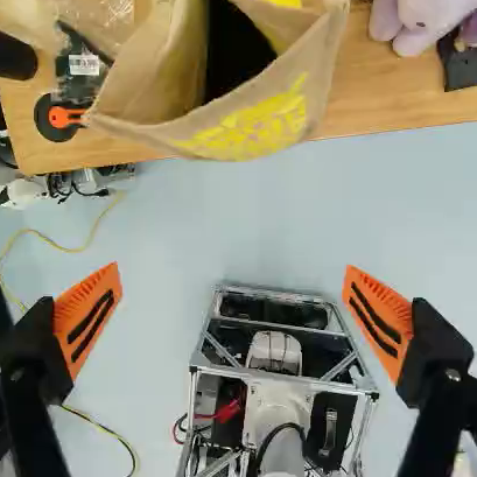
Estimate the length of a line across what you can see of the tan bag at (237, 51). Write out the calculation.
True size ~ 18.3 cm
Edge pixels: (148, 17), (328, 87)
Size in the image = sqrt((328 - 148)**2 + (87 - 17)**2) = 193 px
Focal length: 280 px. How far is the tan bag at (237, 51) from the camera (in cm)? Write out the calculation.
Distance = focal length * true size / size in the image = 280 * 18.3 / 193 = 26.5 cm
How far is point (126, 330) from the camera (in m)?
1.49
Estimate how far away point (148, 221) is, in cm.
133.6
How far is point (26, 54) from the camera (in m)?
0.50
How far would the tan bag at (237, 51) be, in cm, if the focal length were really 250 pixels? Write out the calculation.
Distance = focal length * true size / size in the image = 250 * 18.3 / 193 = 23.7 cm
